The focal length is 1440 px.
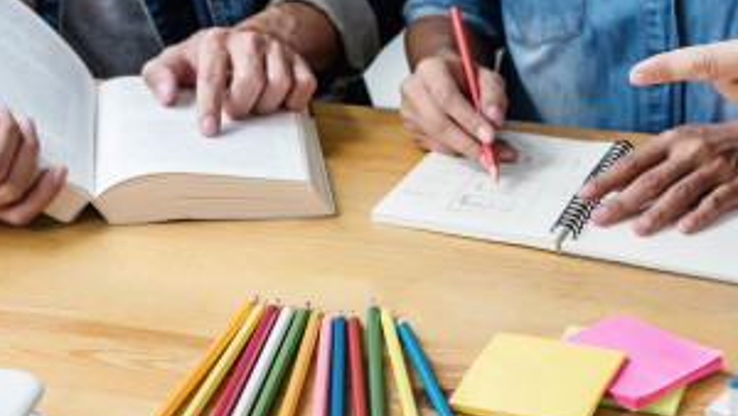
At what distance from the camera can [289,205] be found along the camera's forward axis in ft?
4.17

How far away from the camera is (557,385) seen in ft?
3.28

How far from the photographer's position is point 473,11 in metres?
1.69

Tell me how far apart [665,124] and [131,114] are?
62cm

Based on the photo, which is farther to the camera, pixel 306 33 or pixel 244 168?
pixel 306 33

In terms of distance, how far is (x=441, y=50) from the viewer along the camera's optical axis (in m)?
1.61

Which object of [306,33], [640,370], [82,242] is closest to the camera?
[640,370]

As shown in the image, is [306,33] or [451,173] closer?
[451,173]

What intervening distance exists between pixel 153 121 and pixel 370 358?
43cm

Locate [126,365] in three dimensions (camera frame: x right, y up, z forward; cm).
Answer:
(-18, -11, 105)

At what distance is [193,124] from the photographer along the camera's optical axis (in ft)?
4.45

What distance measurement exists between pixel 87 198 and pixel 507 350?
416 mm

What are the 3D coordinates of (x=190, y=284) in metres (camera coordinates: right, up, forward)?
(-0.14, -0.06, 1.16)

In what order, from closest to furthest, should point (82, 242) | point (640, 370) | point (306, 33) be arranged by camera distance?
point (640, 370) → point (82, 242) → point (306, 33)

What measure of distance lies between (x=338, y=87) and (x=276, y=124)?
0.37 metres

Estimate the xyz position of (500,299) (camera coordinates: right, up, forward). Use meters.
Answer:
(0.10, -0.07, 1.14)

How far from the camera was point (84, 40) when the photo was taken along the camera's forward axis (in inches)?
68.9

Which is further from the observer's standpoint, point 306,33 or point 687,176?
point 306,33

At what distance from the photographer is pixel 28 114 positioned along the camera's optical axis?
1302 millimetres

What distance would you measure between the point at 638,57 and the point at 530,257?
495 mm

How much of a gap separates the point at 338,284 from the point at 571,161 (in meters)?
0.31

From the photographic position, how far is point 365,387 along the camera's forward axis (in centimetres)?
102

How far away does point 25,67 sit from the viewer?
135 centimetres
